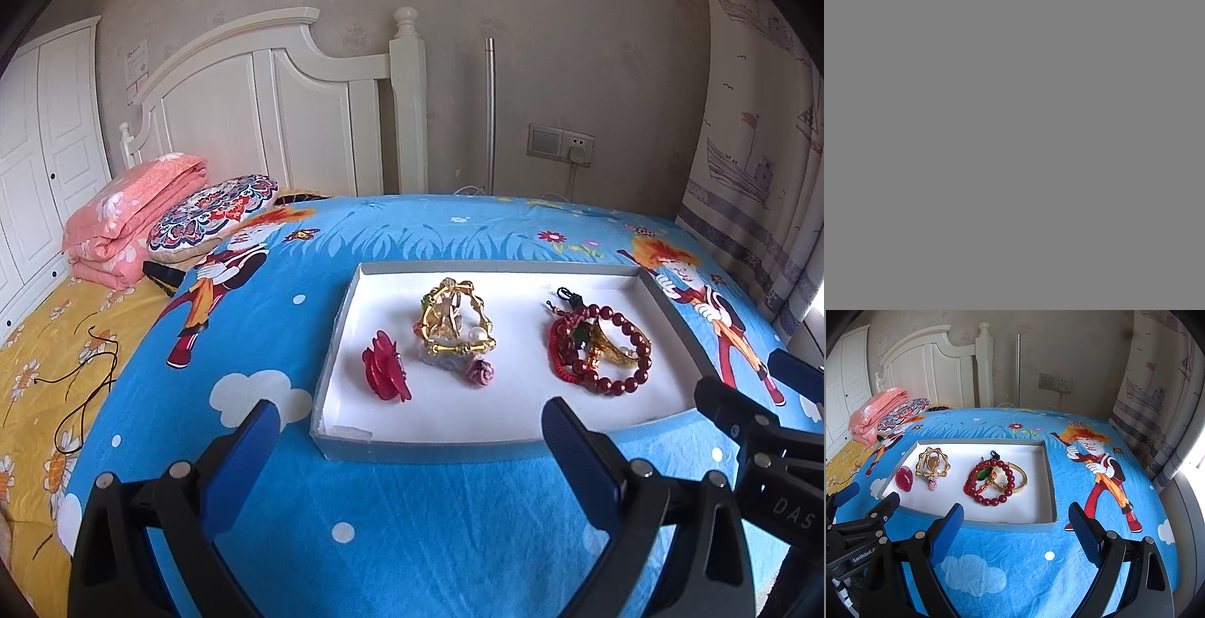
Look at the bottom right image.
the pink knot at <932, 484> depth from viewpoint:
21.5 centimeters
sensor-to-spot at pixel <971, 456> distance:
28.4 centimeters
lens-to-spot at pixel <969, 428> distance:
38.5 centimeters
